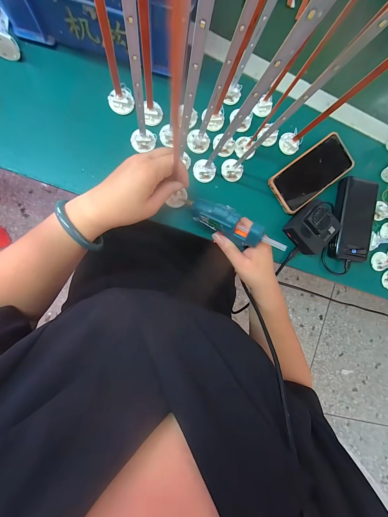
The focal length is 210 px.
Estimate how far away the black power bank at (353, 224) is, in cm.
40.7
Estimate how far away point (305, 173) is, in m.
0.391
